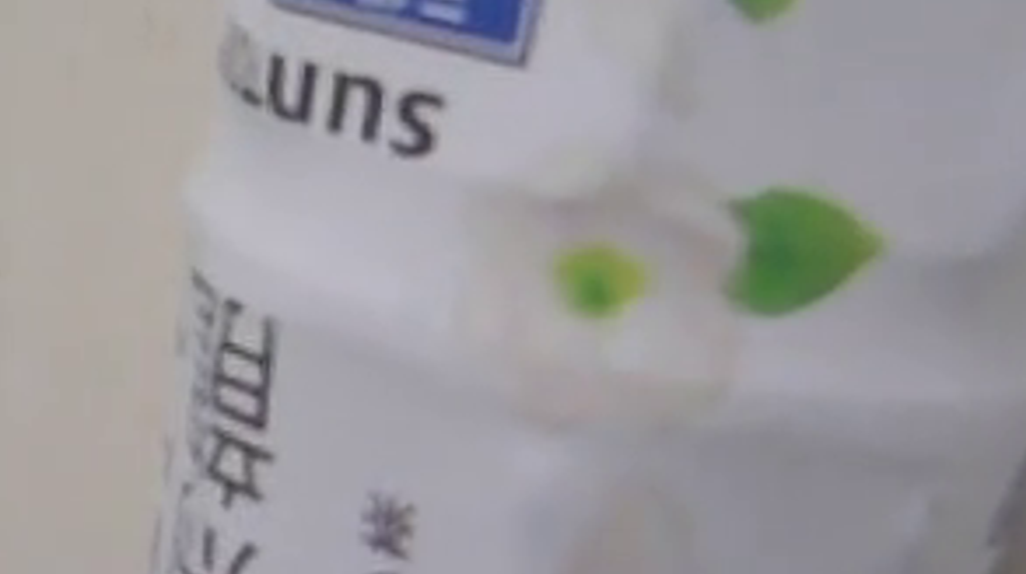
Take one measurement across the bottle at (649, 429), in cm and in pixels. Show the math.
Real size: about 5.4 cm
Edge pixels: (183, 348), (1011, 493)
Size in the image = sqrt((1011 - 183)^2 + (493 - 348)^2) = 841 px
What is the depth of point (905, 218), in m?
0.10
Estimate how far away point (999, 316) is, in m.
0.10
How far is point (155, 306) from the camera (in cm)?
20.1
